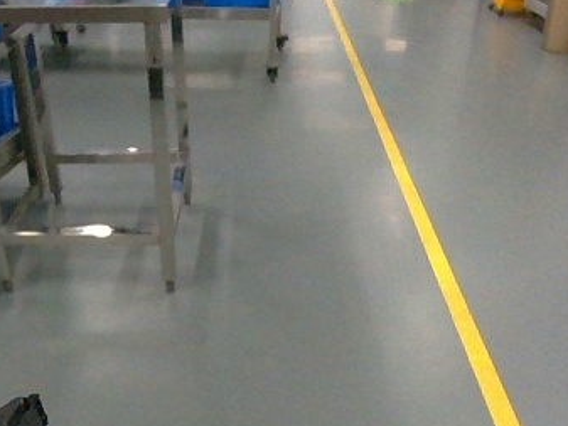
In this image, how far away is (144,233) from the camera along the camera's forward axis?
182.1 centimetres

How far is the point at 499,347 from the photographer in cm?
172.9

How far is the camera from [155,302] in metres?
1.86

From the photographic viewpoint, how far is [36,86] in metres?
2.21

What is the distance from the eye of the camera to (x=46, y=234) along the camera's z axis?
181.3 centimetres

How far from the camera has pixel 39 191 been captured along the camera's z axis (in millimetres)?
2384

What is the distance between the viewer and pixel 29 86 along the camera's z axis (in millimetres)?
2184

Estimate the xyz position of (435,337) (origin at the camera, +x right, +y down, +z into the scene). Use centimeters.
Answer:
(39.1, 32.5, 175.7)

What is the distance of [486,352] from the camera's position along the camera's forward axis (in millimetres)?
1705

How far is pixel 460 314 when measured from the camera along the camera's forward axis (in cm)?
185.9
